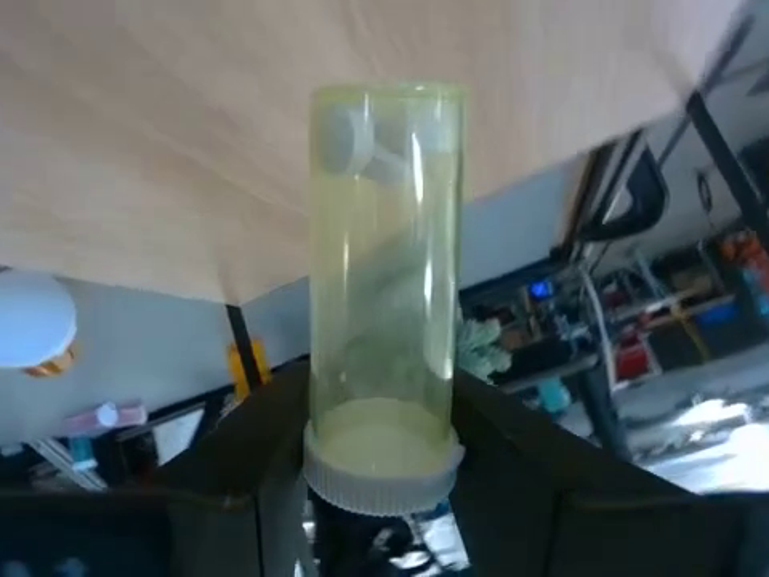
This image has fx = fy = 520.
- how long the yellowish bottle at 386,273 in real life
(Unit: centimetres) Leave out the unit.
= 6.3
- How wide should I open the fingers to get around the yellowish bottle at 386,273? (Unit: centimetres) Leave out the unit.
= 2.3
